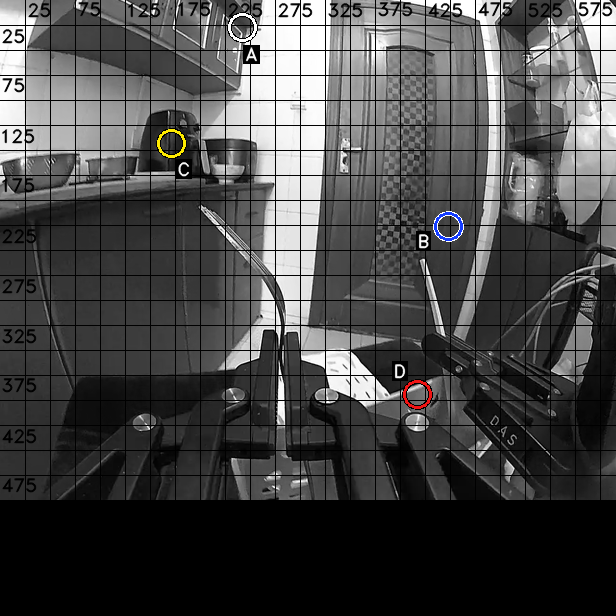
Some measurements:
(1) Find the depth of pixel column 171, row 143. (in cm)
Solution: Roughly 94.5 centimeters
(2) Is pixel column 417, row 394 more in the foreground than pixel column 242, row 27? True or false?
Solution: True
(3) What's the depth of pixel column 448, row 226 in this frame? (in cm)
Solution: Roughly 141.1 centimeters
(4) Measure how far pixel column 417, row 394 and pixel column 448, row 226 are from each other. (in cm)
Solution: Roughly 142.7 centimeters
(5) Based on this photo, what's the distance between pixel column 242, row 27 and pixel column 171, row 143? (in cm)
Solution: Roughly 95.5 centimeters
